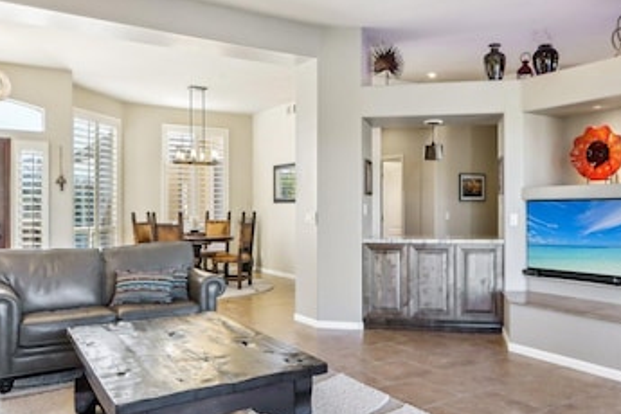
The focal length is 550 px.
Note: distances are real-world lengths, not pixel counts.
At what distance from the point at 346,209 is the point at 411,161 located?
2991mm

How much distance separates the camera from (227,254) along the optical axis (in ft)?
28.3

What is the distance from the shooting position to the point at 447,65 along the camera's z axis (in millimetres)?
7200

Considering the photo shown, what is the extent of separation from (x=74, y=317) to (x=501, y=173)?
3896 mm

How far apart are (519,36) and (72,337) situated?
510cm

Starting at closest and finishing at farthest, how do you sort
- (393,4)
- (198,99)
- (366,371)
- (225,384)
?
(225,384) < (366,371) < (393,4) < (198,99)

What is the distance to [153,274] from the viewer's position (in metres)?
4.66

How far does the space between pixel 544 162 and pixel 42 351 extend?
4.49m

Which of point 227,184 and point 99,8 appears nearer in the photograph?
point 99,8

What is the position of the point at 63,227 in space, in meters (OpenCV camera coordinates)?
(-3.07, 0.26, 7.46)

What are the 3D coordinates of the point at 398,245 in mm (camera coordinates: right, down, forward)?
(904, 387, 5475)

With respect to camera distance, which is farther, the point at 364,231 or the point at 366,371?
the point at 364,231

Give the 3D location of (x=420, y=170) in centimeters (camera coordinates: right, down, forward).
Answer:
(167, -55, 814)

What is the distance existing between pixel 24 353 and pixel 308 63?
356 centimetres

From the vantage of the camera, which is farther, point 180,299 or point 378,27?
point 378,27

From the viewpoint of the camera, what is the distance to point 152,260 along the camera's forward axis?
493cm

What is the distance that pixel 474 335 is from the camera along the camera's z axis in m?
5.14

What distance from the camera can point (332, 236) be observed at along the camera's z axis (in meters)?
5.63

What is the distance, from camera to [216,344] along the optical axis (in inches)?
118

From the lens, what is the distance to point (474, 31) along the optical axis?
562cm

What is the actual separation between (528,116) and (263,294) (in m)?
4.36

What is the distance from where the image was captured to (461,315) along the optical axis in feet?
17.2

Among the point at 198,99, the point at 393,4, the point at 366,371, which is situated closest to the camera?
the point at 366,371
